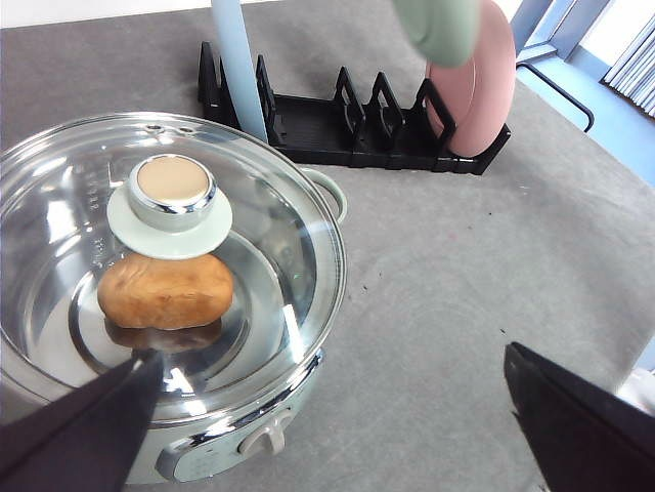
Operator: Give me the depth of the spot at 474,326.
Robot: The depth is 52.4 cm.
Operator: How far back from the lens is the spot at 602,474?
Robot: Looks like 7.8 cm.
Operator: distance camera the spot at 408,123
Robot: Approximately 71.4 cm.
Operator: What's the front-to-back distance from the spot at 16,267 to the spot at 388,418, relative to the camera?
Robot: I'd say 11.8 cm.
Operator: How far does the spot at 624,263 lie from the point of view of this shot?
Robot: That's 68.1 cm.
